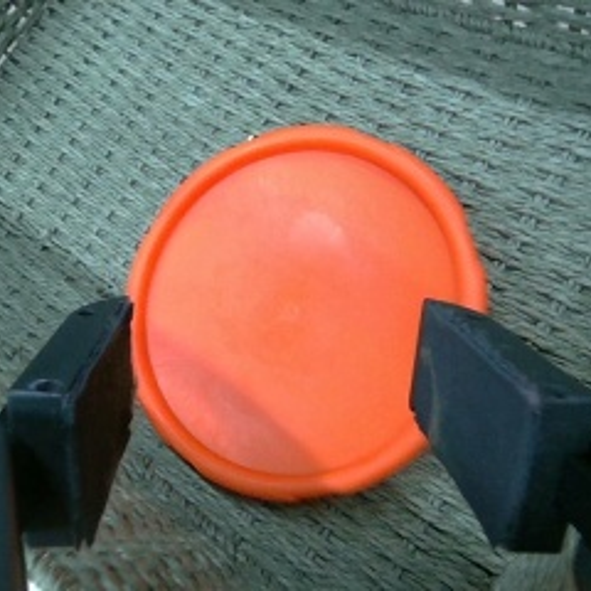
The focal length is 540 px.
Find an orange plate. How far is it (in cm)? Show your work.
Location: (306, 240)
Opposite edges: (224, 483), (371, 139)
Size in the image = √((371 − 224)² + (483 − 139)²) = 374 px
True size ≈ 15.2 cm
Distance from the camera = focal length × true size / size in the image = 540 × 15.2 / 374 = 21.9 cm
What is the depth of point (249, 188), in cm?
24.5
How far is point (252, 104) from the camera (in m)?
0.28
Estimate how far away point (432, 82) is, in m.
0.24
